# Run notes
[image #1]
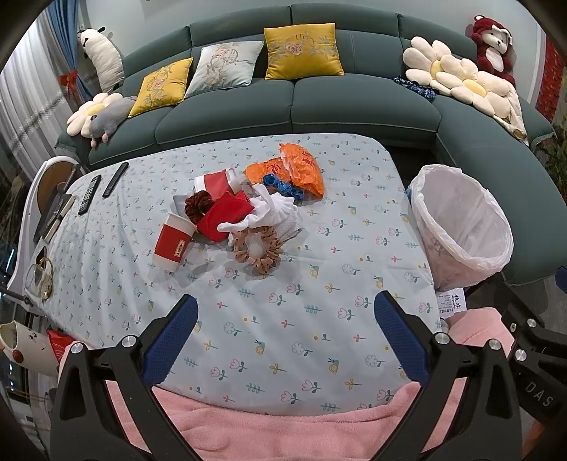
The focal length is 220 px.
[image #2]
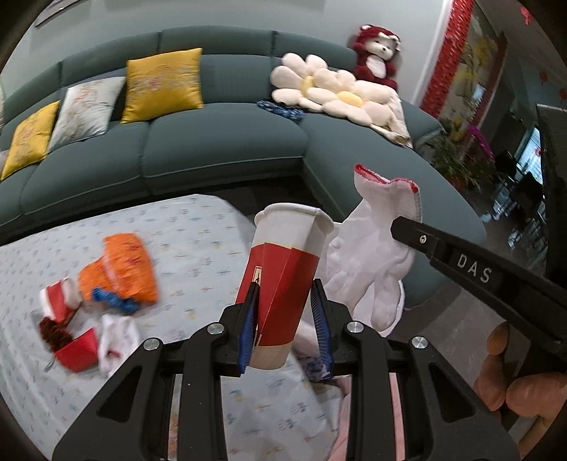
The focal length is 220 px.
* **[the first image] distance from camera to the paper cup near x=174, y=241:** 31.1 cm
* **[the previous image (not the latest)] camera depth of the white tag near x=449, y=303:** 45.7 cm
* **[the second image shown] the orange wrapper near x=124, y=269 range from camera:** 26.5 cm
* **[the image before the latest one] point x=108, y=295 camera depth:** 31.7 cm
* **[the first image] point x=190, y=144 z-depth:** 93.6 cm
